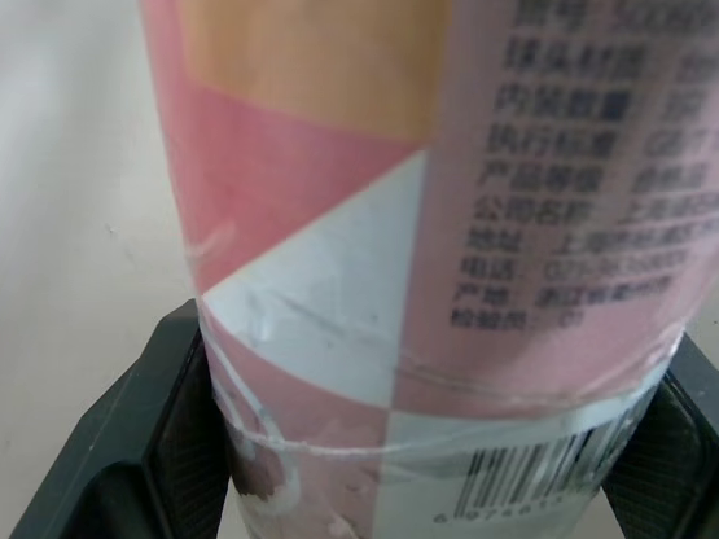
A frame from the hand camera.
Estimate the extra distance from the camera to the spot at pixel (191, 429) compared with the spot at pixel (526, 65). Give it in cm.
2.5
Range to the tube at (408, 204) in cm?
4.8
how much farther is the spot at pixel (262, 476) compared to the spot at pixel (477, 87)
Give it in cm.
2.4
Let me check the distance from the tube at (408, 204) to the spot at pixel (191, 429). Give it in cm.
4.2
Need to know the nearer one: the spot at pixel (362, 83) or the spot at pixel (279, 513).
spot at pixel (362, 83)
